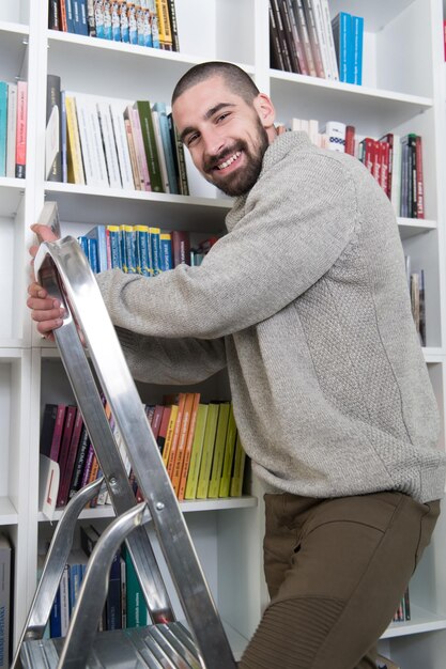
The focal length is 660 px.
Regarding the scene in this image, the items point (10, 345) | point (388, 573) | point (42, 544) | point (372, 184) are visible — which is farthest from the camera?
point (42, 544)

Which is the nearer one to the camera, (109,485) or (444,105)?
(109,485)

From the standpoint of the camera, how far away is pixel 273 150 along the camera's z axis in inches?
48.3

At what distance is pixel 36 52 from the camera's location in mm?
1460

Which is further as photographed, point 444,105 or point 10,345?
point 444,105

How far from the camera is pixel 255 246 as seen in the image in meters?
1.02

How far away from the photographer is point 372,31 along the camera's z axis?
7.09 ft

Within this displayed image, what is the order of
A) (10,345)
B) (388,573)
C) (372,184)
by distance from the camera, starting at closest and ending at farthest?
(388,573)
(372,184)
(10,345)

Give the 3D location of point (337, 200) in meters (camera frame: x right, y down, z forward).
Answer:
(0.18, -0.22, 1.06)

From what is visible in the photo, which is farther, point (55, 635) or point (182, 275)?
point (55, 635)

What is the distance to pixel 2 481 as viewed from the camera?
1.66 meters

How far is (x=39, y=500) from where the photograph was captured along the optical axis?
4.67ft

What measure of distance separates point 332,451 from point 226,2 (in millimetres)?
1407

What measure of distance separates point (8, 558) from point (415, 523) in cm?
85

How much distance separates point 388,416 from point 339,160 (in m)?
0.44

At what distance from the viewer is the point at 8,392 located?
5.53 ft

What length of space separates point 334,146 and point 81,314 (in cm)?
133

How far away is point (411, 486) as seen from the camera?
1015mm

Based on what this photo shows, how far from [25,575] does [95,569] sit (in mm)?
738

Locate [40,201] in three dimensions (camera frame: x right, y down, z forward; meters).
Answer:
(-0.40, -0.29, 1.42)

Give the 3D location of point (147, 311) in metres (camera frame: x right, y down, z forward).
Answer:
(-0.12, -0.04, 1.08)

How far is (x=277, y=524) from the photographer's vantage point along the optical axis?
1205 millimetres

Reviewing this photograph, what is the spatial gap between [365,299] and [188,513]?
0.98 meters
